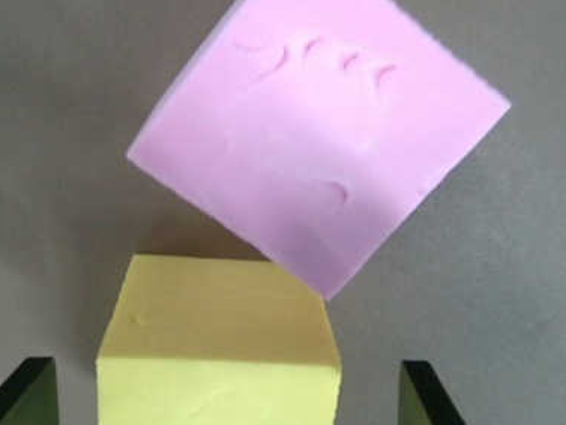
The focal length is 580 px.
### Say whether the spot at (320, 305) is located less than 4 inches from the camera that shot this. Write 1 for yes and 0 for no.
0

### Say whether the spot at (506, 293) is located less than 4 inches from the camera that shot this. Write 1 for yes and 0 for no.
0

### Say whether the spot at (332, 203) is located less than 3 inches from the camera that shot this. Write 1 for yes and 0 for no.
0

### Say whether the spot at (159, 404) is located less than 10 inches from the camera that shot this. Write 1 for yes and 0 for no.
1

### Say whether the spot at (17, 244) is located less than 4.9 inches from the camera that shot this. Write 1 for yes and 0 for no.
0

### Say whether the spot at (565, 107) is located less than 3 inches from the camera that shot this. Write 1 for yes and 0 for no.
0

